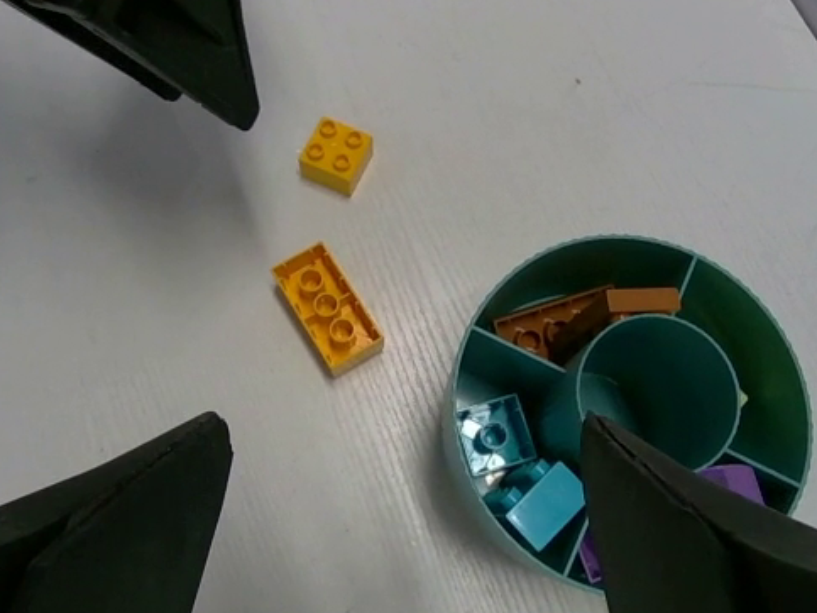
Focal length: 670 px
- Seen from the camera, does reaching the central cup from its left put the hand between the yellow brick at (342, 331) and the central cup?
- Yes
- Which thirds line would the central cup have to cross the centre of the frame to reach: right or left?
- Left
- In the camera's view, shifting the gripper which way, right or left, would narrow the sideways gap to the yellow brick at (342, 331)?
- Left
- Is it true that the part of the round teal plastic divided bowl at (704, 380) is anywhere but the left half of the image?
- Yes
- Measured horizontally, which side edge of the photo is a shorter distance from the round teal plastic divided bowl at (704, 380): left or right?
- Right
